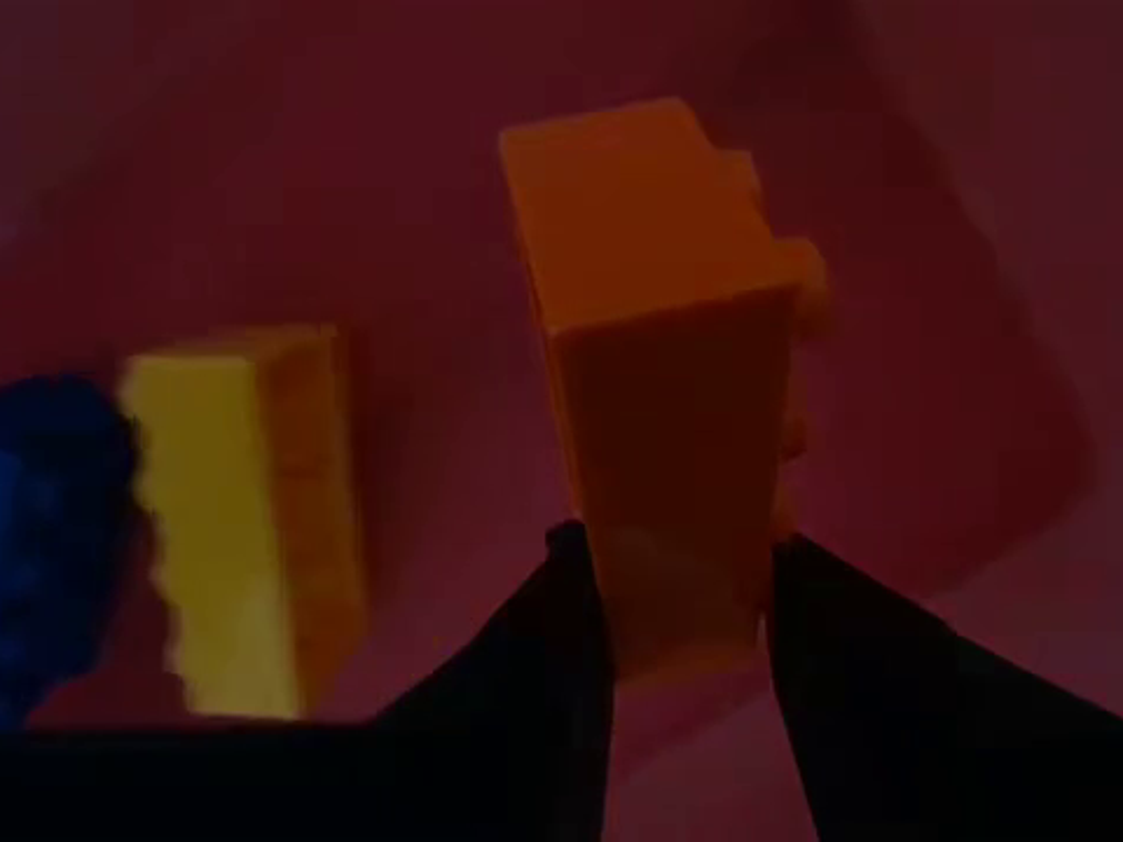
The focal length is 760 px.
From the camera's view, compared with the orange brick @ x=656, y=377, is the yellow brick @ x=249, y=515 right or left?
left

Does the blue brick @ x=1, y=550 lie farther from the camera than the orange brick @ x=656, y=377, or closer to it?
farther

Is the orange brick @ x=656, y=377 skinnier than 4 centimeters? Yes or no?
Yes.

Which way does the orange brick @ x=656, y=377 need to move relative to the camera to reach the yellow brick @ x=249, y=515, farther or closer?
farther

